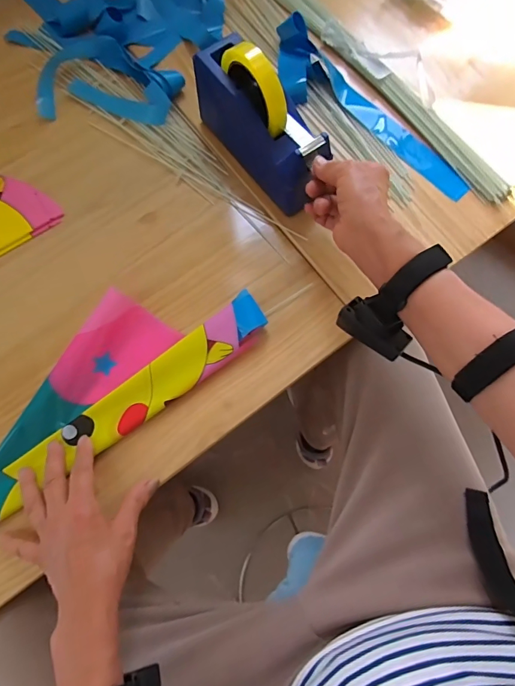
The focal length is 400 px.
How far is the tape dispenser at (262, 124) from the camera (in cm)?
47.3
